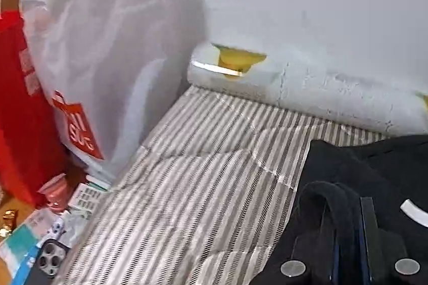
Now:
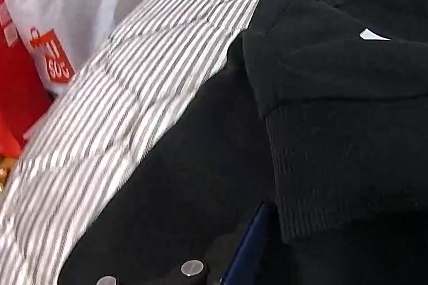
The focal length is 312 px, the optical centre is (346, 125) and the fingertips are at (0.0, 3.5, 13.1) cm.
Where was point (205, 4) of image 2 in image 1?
[247, 127]
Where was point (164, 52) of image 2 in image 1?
[208, 186]
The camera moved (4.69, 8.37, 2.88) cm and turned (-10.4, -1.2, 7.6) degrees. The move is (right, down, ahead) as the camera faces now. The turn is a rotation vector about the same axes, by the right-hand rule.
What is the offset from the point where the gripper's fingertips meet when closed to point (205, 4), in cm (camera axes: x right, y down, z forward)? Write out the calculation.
In image 1: (247, 127)
Lens distortion: too large to triangulate
Depth ≈ 28.5 cm
Right of the camera ≈ -14.7 cm
Down from the camera ≈ -12.7 cm
From the fingertips = (right, down, depth) - fingertips = (-14.7, -12.7, 28.5) - (0.0, 3.5, 13.1) = (-14.7, -16.2, 15.4) cm
Would closing now pinch that exact spot? no
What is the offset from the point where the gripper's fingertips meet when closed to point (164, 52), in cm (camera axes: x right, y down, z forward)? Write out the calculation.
In image 1: (208, 186)
Lens distortion: too large to triangulate
Depth ≈ 22.4 cm
Right of the camera ≈ -15.1 cm
Down from the camera ≈ -6.1 cm
From the fingertips = (right, down, depth) - fingertips = (-15.1, -6.1, 22.4) - (0.0, 3.5, 13.1) = (-15.1, -9.6, 9.3) cm
Would closing now pinch that exact spot? no
